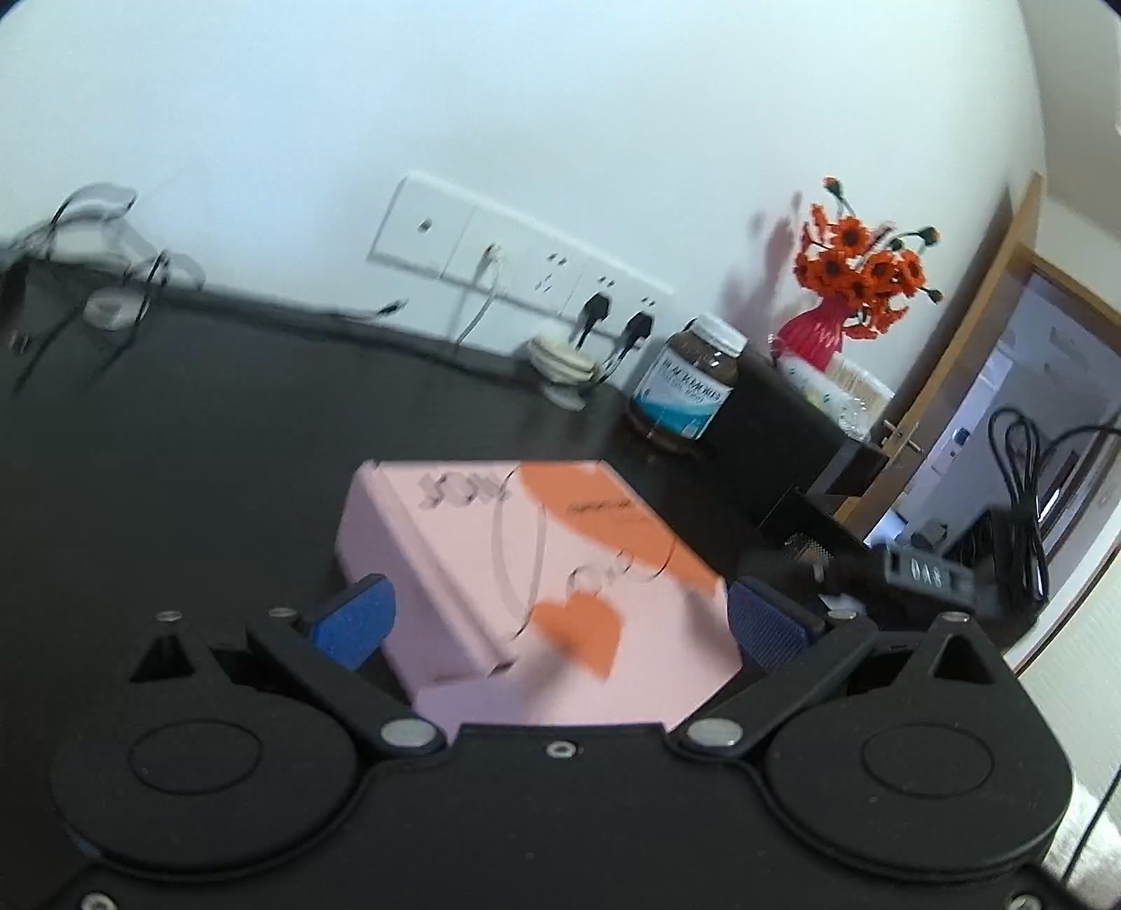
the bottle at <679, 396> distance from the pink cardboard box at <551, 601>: 415 mm
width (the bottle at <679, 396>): 92 mm
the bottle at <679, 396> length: 163 mm
